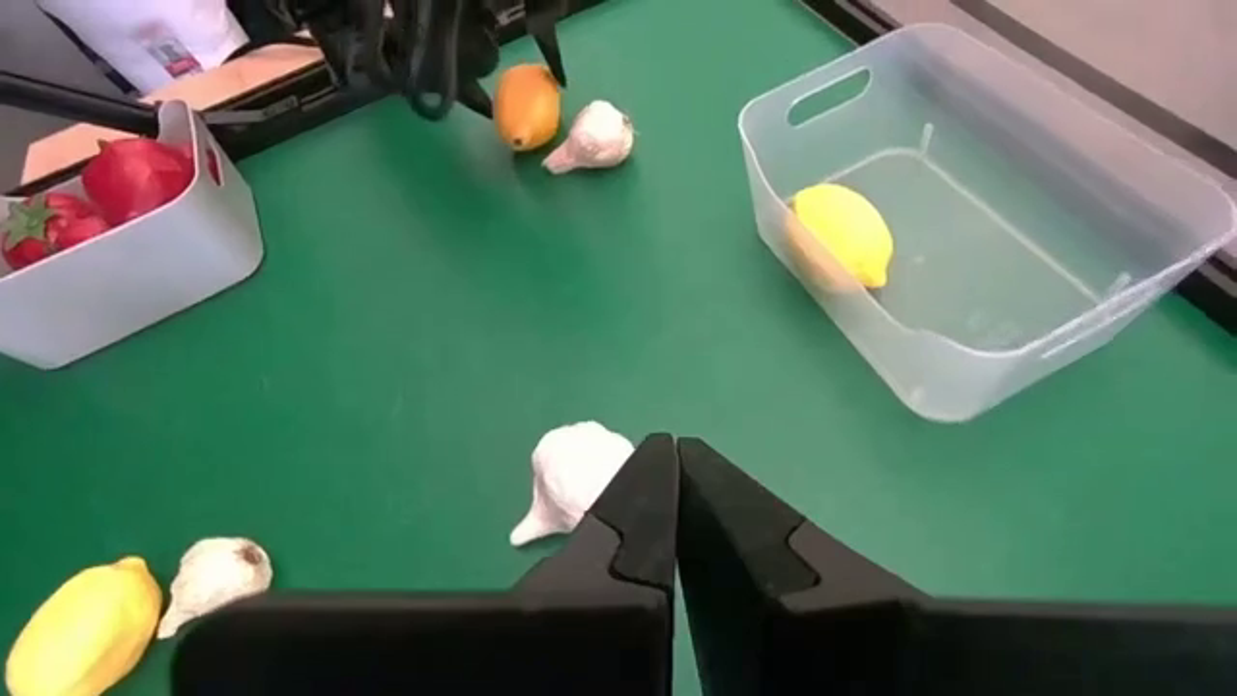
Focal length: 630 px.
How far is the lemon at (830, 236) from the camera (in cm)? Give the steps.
Physical size ≈ 5.4 cm
Edges: (789, 236), (891, 236)
Size in pixels = 891 − 789 = 102 px
Depth = focal length × physical size ÷ size in pixels = 630 × 5.4 ÷ 102 = 33.4 cm
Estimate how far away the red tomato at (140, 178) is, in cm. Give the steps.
Physical size ≈ 4.6 cm
Edges: (121, 140), (155, 208)
Size in pixels = √((155 − 121)² + (208 − 140)²) = 76 px
Depth = focal length × physical size ÷ size in pixels = 630 × 4.6 ÷ 76 = 38.1 cm
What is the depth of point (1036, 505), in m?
0.284
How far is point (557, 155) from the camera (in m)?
0.452
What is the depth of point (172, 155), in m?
0.413
